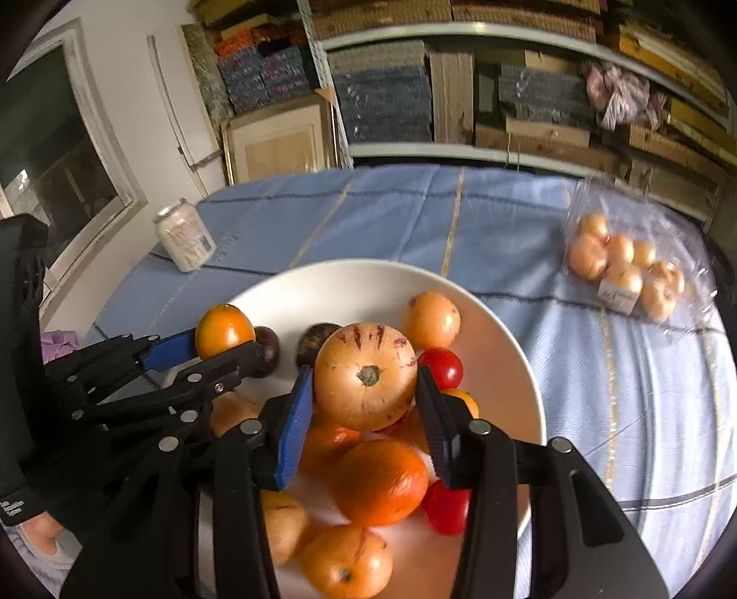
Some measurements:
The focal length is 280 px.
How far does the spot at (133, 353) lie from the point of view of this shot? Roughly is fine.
From the viewpoint of this photo, the spot at (133, 353) is 124 millimetres away.
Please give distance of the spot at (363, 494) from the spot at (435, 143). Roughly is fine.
Measured in 3D, the distance from the spot at (363, 494) to the spot at (435, 143) is 1207 millimetres.
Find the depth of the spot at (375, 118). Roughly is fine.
The depth of the spot at (375, 118) is 1010 millimetres.
